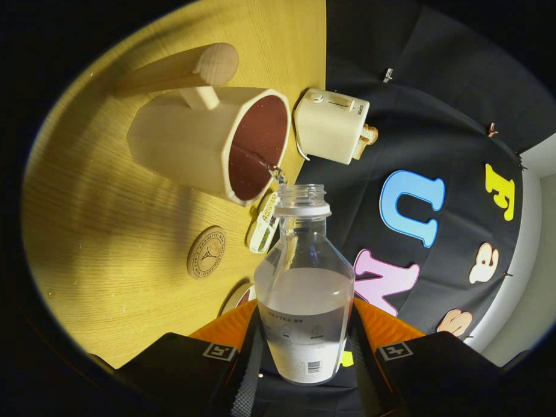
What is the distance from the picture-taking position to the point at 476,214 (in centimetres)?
58.7

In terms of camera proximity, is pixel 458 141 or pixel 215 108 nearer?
pixel 215 108

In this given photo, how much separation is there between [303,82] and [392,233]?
668mm

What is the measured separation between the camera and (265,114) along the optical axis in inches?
5.00

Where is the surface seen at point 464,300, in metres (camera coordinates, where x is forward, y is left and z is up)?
(0.521, -0.890, -0.520)

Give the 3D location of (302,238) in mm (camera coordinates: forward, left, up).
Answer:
(105, -13, -19)

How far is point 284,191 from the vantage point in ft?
0.351

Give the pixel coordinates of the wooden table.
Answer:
[100,221]

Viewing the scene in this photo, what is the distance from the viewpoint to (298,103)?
1.370 ft

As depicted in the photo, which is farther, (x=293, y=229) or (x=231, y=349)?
(x=293, y=229)

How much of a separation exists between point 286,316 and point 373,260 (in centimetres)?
68.6

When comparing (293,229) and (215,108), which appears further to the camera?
(293,229)

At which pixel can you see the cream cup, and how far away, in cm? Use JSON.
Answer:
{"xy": [185, 140], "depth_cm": 9.0}

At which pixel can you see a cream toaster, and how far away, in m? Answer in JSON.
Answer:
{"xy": [330, 126], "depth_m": 0.386}

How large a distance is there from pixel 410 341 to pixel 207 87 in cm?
16.9

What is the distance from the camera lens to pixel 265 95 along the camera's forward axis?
90 mm

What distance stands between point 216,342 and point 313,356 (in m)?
0.063

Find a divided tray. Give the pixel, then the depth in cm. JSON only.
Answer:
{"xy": [263, 223], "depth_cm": 40.5}

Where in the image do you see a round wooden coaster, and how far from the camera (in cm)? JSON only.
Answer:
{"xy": [206, 252], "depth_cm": 25.0}

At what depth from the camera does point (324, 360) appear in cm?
9.2

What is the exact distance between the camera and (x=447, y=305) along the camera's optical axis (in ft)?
1.785

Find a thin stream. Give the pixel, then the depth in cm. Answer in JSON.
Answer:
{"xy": [276, 171], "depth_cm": 14.0}

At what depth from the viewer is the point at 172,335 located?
7.1 centimetres
